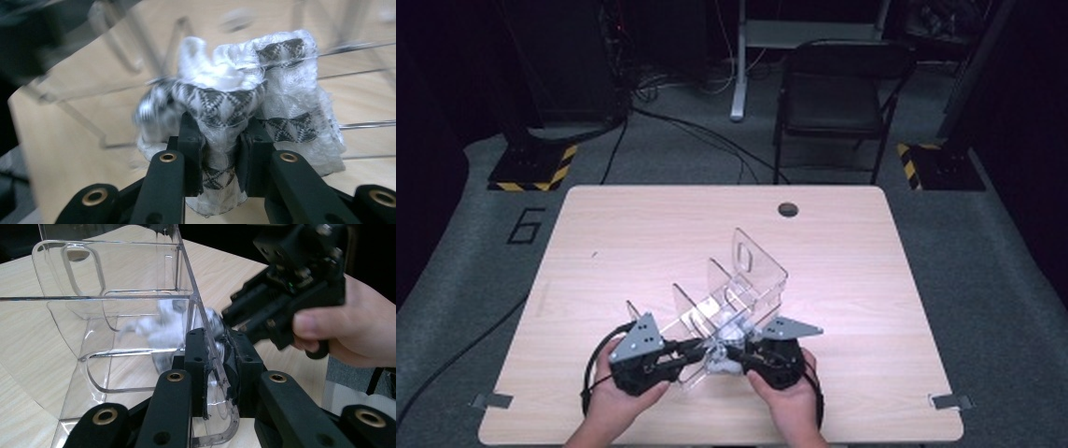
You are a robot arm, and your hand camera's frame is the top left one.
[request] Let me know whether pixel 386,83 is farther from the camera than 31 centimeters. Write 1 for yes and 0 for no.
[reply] 0
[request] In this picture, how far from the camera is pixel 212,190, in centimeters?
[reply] 8.7 centimeters.
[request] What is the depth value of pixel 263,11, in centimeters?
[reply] 30.9 centimeters.
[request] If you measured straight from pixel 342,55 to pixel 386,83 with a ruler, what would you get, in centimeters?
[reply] 5.0 centimeters.
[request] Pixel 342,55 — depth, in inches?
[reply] 8.2 inches.
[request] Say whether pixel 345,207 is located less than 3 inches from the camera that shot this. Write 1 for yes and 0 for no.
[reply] 1
